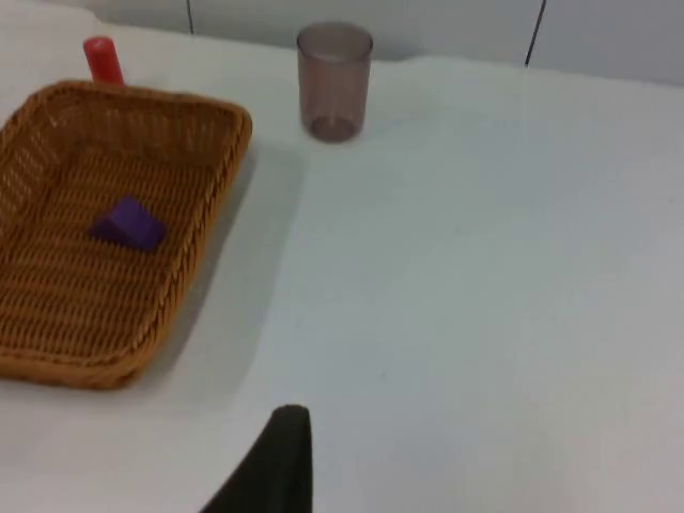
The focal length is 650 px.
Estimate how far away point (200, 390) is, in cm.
45.0
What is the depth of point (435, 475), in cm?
41.6
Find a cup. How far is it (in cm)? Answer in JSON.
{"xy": [333, 81], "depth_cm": 58.4}
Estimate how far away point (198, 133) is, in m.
0.571
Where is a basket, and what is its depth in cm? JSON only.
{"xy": [70, 289], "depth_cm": 49.6}
